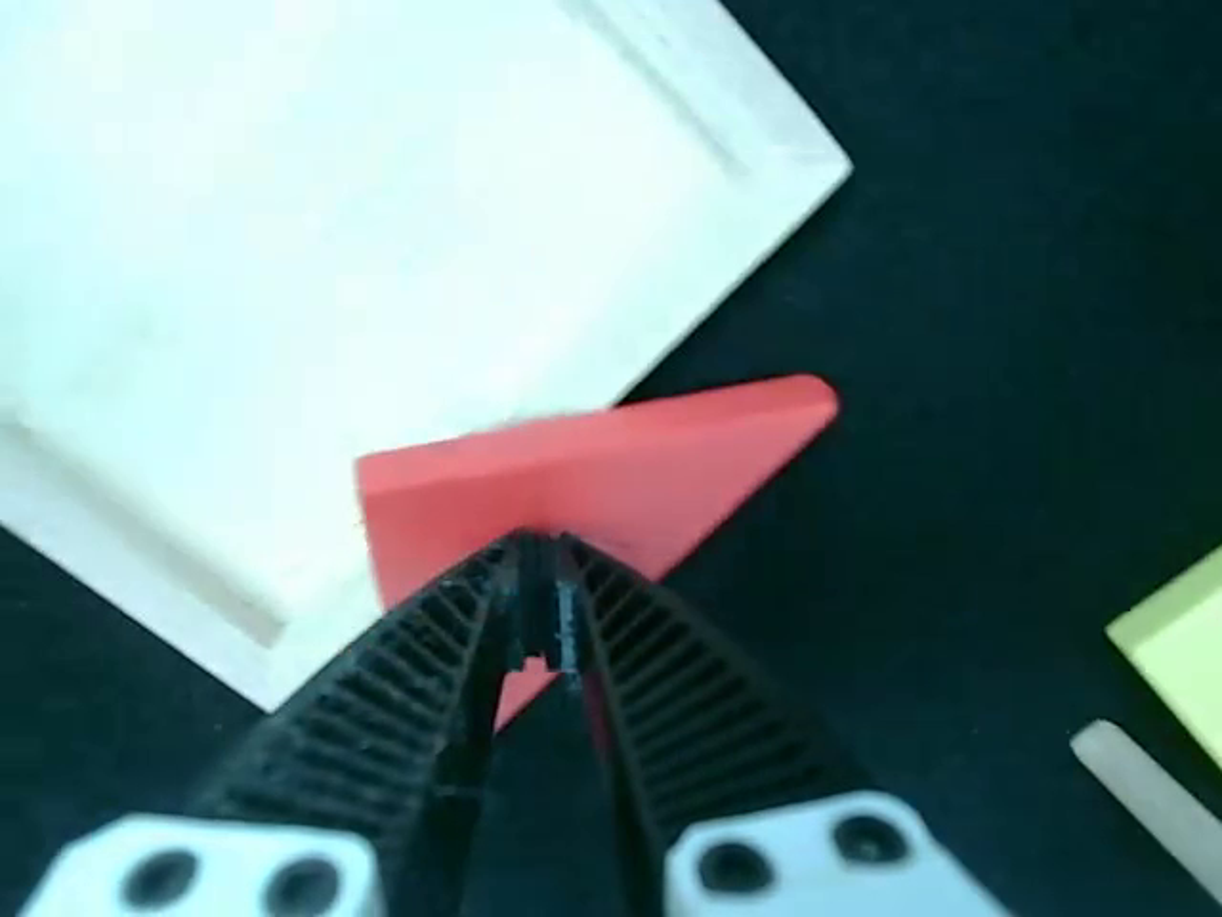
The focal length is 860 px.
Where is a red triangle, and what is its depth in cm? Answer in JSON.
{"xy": [631, 461], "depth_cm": 12.7}
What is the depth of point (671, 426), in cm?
12.6
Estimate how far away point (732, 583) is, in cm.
14.1
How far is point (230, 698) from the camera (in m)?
0.147
